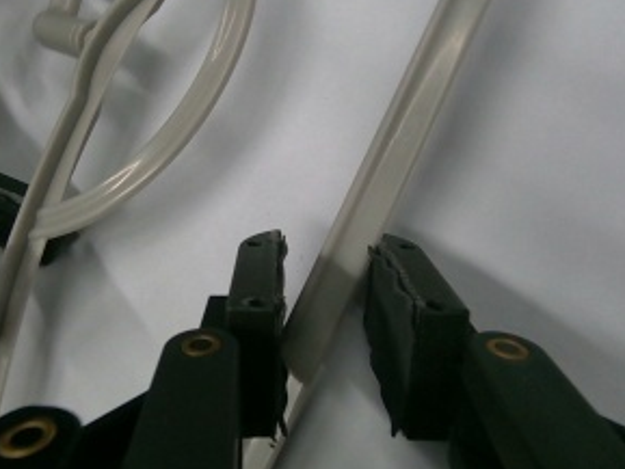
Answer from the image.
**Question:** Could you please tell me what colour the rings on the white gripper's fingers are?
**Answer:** The gripper is black; its rings are brass-coloured.

**Question:** how much farther is point (489, 189) compared to point (169, 372)
**Answer:** 5 centimeters

**Question:** How far is the bar @ (424, 96) from me, looking through this camera?
**Answer:** 10 centimeters

**Question:** How far are point (489, 189) and the bar @ (424, 96) from each other?
**Answer:** 3 centimeters

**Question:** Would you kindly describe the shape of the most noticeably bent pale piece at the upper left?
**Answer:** It bends in a smooth, rounded arc.

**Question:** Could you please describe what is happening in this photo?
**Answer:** Two dark gripper fingers are positioned on either side of a long, pale grey bar. The bar runs diagonally across a plain white surface. More pale grey pieces, some straight and some bent, are visible at the upper left.

**Question:** how far away is point (1, 35) from the camera in this shot
**Answer:** 20 centimeters

